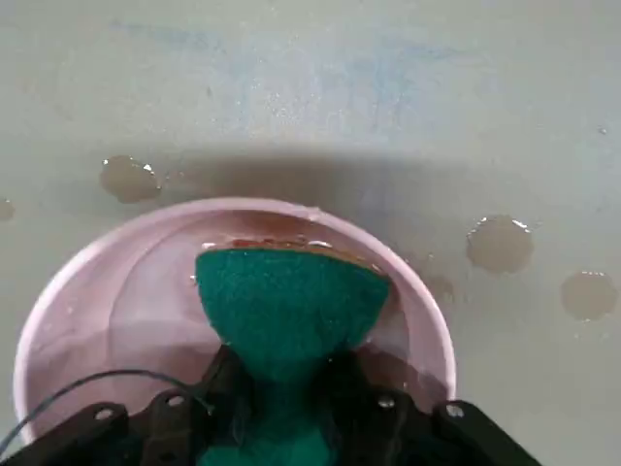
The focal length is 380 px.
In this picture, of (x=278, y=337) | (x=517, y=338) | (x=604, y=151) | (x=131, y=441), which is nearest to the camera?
(x=131, y=441)

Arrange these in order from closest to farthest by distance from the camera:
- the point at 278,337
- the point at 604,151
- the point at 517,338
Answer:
the point at 278,337, the point at 604,151, the point at 517,338

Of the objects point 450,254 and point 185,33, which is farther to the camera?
point 450,254

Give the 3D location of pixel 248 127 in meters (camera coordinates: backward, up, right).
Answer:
(-0.150, 0.044, -0.026)

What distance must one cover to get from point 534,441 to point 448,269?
0.11m

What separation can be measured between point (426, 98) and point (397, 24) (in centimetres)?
3.0

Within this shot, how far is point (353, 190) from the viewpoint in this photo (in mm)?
158

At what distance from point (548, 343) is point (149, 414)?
176 millimetres

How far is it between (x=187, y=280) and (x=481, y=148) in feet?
0.44

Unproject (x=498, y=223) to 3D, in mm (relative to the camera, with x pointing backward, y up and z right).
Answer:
(-163, 6, 81)

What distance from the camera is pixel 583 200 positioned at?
0.16m

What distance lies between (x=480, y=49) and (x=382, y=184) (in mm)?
64

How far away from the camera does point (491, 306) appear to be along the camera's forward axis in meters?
0.17

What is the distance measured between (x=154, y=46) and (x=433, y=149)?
0.12 meters

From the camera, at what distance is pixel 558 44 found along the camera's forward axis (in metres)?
0.15

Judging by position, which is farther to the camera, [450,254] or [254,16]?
[450,254]

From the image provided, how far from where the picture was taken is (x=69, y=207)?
0.16 m

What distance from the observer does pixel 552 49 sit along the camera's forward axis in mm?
146

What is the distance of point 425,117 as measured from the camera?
0.497 ft

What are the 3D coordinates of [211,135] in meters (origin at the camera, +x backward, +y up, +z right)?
(-0.151, 0.041, -0.041)

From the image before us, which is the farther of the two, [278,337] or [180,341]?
[180,341]

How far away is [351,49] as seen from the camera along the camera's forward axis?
0.14 meters

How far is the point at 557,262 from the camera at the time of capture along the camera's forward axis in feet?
0.55
